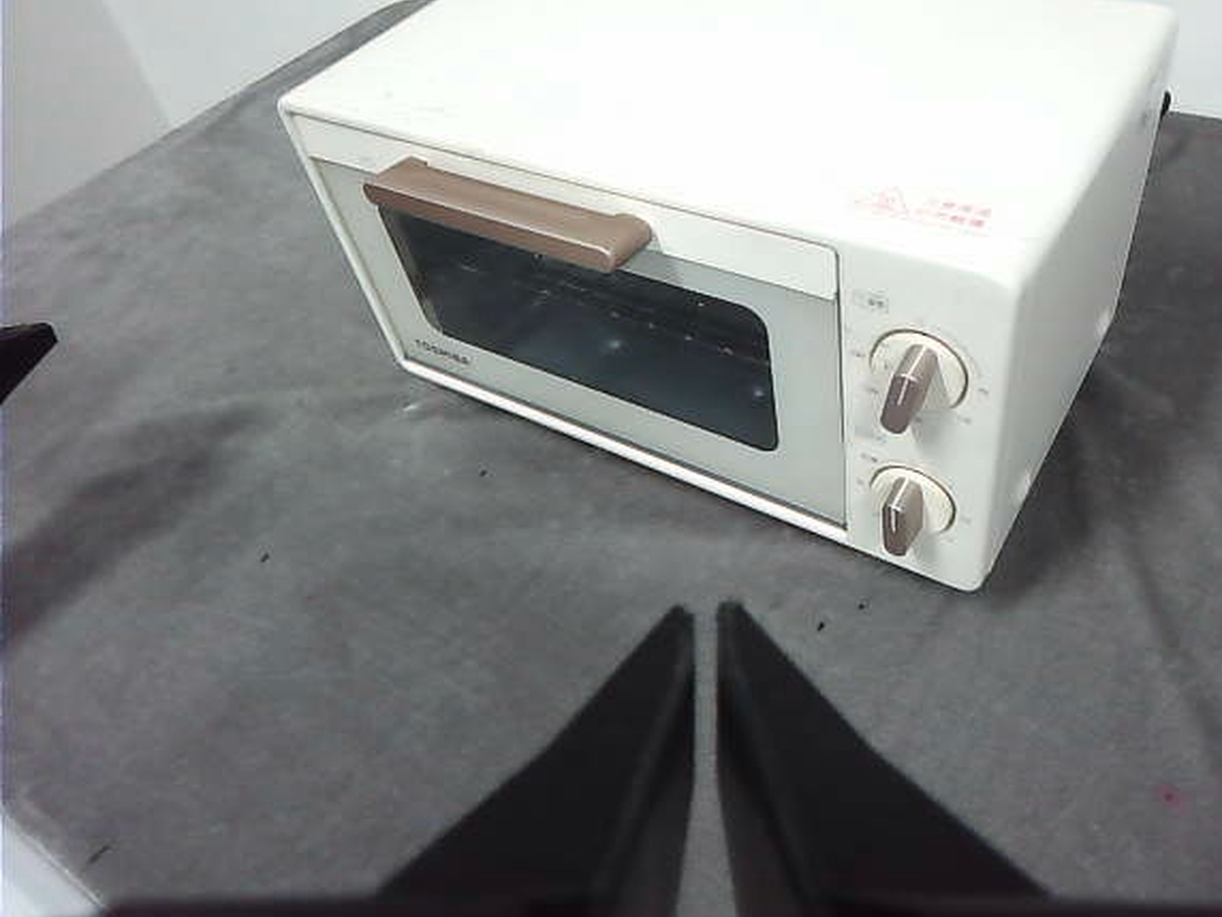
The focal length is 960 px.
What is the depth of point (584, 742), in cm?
8.7
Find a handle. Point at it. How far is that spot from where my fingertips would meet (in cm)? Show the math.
Where the fingertips would meet: at (708, 636), depth ≈ 12.3 cm
Handle: at (577, 236), depth ≈ 38.0 cm
Ahead = object depth − fingertip depth = 38.0 − 12.3 = 25.7 cm
Right of the fingertips ≈ -5.0 cm
Down from the fingertips ≈ -9.6 cm
Distance = √(ahead² + right² + down²) = √(25.7² + (-5.0)² + (-9.6)²) = 27.9 cm
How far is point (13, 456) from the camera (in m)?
0.611
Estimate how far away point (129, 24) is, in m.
1.338
